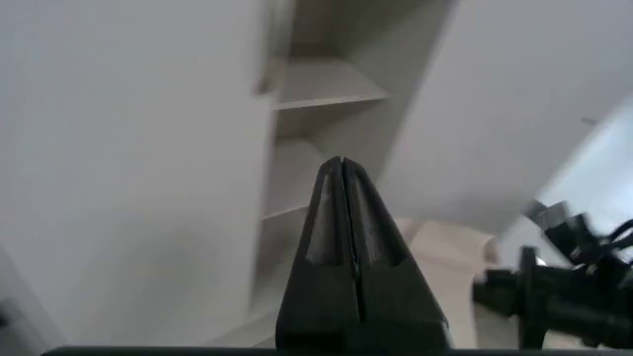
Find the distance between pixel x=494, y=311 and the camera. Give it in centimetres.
32.8 centimetres

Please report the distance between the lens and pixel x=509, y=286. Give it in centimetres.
32.4 centimetres

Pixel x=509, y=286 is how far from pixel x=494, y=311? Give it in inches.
1.2 inches

